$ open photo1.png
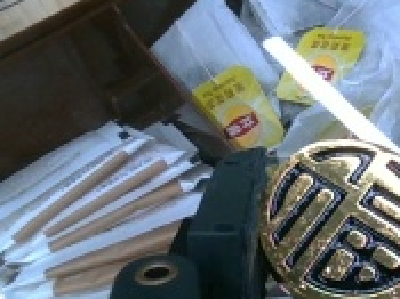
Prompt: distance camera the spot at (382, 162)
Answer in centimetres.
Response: Its depth is about 8.7 cm.

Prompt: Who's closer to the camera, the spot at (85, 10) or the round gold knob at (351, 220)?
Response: The round gold knob at (351, 220) is closest.

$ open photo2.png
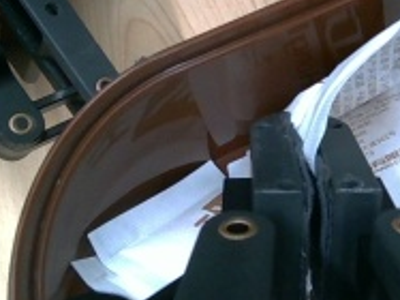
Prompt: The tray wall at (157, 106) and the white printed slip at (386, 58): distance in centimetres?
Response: Looks like 5.1 cm.

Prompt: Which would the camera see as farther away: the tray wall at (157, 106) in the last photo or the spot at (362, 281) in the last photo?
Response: I'd go with the tray wall at (157, 106) in the last photo.

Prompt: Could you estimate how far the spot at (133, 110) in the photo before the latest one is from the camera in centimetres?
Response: It's about 21.6 cm away.

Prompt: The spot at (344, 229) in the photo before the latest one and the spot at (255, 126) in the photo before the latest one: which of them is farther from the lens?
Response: The spot at (255, 126) in the photo before the latest one, by depth.

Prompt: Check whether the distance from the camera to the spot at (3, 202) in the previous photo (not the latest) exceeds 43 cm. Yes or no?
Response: No

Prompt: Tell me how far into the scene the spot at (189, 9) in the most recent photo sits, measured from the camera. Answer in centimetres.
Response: 17.9 cm or so.

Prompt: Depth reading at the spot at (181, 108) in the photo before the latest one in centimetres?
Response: 17.7 cm.

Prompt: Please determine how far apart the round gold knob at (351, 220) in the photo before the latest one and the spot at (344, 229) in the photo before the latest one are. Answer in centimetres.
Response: Looks like 0.2 cm.

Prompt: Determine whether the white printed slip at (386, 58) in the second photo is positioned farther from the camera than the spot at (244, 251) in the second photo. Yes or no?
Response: Yes

